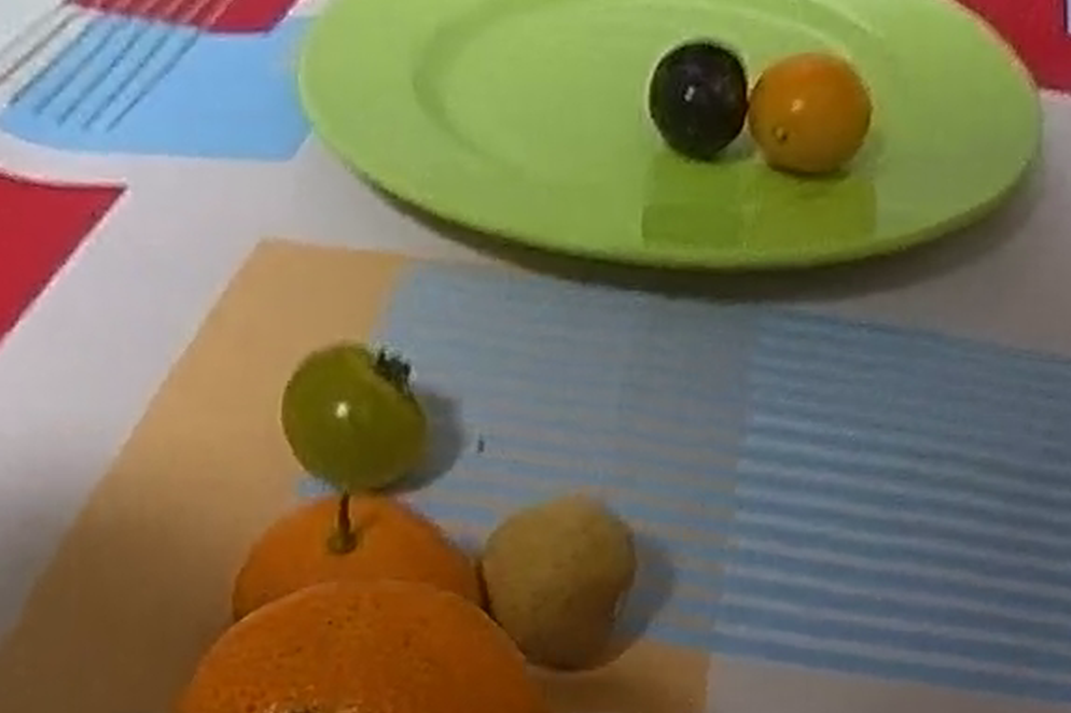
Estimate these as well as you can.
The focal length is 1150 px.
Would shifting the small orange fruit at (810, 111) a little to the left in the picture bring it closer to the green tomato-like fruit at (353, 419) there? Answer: yes
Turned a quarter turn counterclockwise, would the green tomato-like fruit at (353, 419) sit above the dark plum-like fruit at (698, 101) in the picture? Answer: no
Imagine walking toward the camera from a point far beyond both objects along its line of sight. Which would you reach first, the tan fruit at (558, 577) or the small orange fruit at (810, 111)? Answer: the small orange fruit
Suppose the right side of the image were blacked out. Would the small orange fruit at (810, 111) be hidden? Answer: yes
